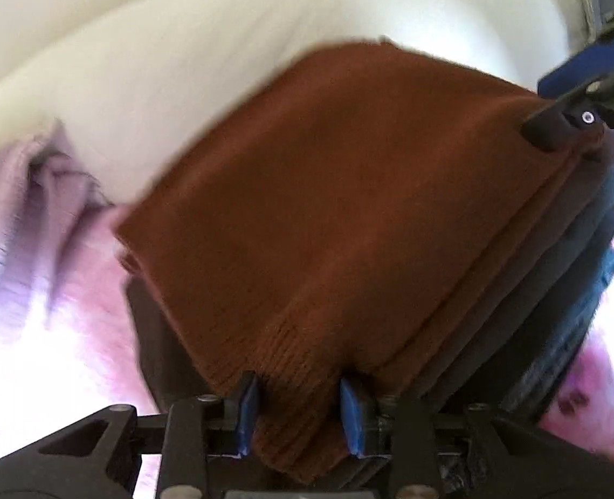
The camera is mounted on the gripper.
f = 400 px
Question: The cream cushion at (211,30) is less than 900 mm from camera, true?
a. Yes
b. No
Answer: a.

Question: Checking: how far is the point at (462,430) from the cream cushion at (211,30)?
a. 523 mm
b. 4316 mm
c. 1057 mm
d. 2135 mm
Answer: a.

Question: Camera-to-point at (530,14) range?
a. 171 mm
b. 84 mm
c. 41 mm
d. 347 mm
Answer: d.

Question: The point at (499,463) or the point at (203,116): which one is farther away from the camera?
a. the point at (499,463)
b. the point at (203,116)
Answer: b.

